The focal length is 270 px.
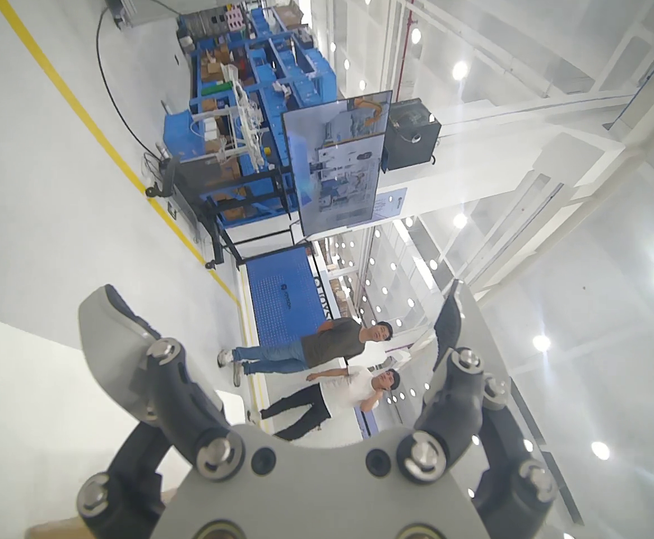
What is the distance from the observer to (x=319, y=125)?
196.4cm

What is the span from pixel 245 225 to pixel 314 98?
5.461 ft

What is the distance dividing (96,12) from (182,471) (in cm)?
281.5

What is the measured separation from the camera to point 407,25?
13.307 feet

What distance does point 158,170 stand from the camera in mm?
2083

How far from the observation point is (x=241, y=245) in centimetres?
359.9

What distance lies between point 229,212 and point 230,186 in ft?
2.12

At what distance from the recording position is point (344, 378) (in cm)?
269.5

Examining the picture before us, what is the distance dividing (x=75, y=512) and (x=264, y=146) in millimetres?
3201

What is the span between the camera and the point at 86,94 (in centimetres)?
139.8

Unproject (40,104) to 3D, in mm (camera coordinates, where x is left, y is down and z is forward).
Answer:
(1247, -722, 1037)

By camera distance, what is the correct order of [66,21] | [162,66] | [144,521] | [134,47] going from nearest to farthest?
[144,521], [66,21], [134,47], [162,66]

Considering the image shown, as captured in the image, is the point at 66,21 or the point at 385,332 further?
the point at 385,332

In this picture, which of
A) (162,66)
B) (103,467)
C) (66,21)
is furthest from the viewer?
(162,66)

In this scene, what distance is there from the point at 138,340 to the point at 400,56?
18.753 ft

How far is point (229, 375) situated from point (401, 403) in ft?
16.35

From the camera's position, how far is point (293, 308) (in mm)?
3419

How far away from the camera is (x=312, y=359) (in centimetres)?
240.3

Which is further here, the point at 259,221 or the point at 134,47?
the point at 259,221

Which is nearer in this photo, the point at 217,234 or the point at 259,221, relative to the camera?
the point at 217,234

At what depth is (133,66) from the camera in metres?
2.08

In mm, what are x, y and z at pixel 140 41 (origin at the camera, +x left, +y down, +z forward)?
(1736, -2128, 2315)

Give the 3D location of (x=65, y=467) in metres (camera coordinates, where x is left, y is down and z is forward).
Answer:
(0.254, 0.192, 0.228)
